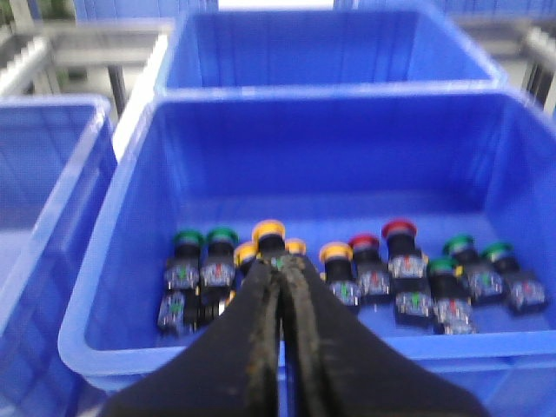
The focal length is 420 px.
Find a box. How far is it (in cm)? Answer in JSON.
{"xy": [404, 43], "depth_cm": 77.8}
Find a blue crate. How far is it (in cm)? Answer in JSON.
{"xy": [56, 154], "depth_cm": 51.6}
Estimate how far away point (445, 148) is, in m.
0.54
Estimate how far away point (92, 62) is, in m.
1.08
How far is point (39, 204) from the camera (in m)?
0.56
